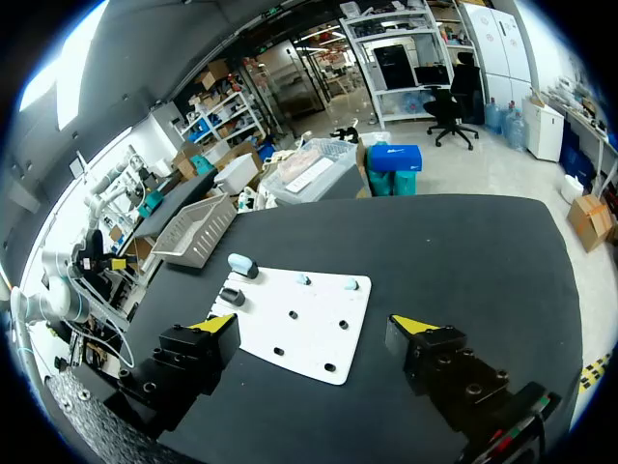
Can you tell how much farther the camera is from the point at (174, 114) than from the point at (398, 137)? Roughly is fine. That's about 135 cm.
